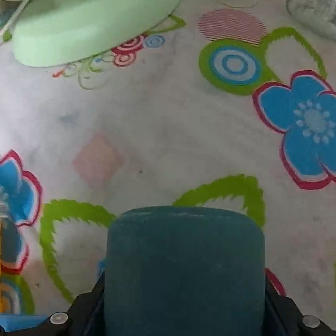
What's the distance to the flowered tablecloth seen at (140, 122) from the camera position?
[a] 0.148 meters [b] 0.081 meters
[a]
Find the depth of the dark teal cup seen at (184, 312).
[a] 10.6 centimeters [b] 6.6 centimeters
[b]
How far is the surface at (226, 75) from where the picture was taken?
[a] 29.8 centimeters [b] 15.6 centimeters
[b]
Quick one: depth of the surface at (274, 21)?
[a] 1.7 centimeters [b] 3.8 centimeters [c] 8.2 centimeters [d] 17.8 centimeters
[d]
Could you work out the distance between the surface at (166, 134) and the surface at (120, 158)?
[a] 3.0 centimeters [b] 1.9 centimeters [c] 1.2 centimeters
[a]
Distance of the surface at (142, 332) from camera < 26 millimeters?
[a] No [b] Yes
[a]
